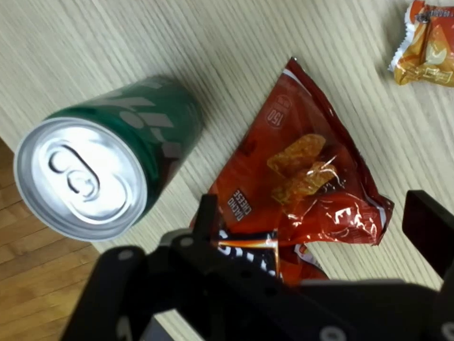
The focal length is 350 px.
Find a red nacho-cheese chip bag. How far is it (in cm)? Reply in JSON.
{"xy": [294, 188], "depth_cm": 17.9}
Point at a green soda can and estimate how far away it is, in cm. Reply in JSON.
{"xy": [99, 157], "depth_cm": 13.3}
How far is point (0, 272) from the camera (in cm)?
125.2
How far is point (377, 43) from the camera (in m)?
0.207
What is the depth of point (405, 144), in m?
0.229
